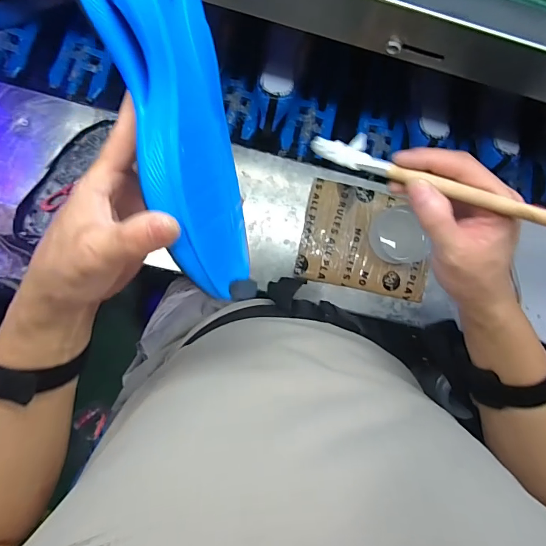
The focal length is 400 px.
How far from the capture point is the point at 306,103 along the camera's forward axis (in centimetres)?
73.9

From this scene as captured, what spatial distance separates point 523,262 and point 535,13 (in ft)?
1.58

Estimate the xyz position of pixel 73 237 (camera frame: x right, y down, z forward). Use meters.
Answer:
(-0.122, -0.025, 0.256)

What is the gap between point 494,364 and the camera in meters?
0.32

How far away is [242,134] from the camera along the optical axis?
728 mm

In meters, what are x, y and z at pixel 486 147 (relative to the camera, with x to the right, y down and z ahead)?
(0.402, -0.237, 0.693)

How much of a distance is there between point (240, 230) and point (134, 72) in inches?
5.51

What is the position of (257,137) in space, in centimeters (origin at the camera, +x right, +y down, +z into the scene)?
(-2.8, -26.1, 73.1)

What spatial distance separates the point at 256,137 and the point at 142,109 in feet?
1.72

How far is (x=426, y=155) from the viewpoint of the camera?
0.26 m

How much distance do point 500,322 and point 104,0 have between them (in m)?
0.33

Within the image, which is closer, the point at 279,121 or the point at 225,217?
the point at 225,217

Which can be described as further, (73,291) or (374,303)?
(374,303)

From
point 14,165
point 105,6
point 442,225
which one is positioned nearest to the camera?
point 105,6

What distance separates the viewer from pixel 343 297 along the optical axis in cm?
69.9

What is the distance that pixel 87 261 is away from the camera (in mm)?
249

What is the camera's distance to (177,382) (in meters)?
0.33

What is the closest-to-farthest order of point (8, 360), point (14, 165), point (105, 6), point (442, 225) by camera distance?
point (105, 6)
point (442, 225)
point (8, 360)
point (14, 165)

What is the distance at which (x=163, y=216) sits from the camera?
232mm

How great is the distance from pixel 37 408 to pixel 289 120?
60.8 centimetres

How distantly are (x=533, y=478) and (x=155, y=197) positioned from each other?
36.9 centimetres

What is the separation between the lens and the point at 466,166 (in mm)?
255
